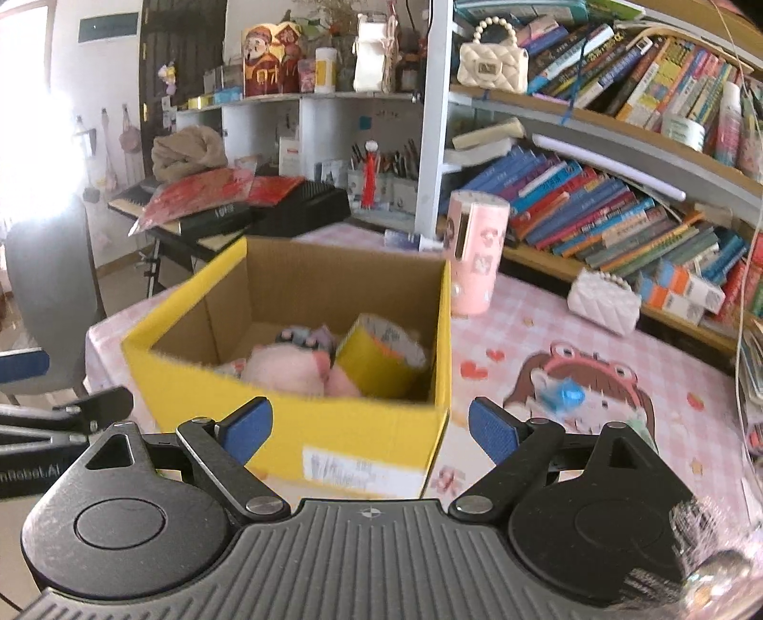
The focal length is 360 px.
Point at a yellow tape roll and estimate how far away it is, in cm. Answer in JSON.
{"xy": [376, 357], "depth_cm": 30.4}
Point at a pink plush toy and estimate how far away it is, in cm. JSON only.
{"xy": [286, 369], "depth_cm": 27.7}
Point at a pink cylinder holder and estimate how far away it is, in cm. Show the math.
Pixel: (474, 253)
Endpoints: (445, 249), (500, 260)
Size in pixels = √((500 − 445)² + (260 − 249)²) = 56 px
Physical size ≈ 7.5 cm
Depth = focal length × physical size ÷ size in pixels = 360 × 7.5 ÷ 56 = 48.2 cm
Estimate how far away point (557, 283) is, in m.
0.599
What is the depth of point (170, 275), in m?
1.795
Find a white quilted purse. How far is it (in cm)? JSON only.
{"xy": [603, 300], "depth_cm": 46.0}
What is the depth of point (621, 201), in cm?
49.7
